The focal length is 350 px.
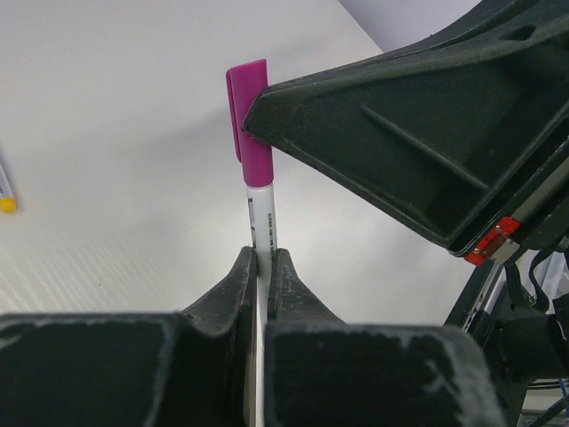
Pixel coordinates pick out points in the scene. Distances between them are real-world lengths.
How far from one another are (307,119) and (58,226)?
0.229 meters

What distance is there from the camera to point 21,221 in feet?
0.802

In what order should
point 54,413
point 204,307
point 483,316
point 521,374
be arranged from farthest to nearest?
point 483,316 → point 521,374 → point 204,307 → point 54,413

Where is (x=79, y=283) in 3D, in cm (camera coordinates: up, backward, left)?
(-4.8, -24.5, 14.5)

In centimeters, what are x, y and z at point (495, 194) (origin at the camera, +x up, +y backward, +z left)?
(0.7, -11.1, -6.8)

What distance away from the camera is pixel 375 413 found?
0.029 metres

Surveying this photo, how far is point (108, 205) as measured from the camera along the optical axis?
0.275 meters

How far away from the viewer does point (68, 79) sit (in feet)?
0.998

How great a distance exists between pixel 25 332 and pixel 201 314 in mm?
48

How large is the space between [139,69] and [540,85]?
34.1cm

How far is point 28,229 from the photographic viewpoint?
0.244m

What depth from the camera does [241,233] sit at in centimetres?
31.8

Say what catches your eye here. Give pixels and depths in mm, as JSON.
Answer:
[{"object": "white pen", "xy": [262, 209], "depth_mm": 129}, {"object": "purple cap", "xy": [257, 162], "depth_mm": 120}]

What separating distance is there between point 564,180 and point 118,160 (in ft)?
0.976

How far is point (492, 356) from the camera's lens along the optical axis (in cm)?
37.9

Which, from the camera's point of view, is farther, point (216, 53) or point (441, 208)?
point (216, 53)

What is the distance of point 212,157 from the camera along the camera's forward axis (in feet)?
1.109

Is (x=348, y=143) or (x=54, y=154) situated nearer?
(x=348, y=143)
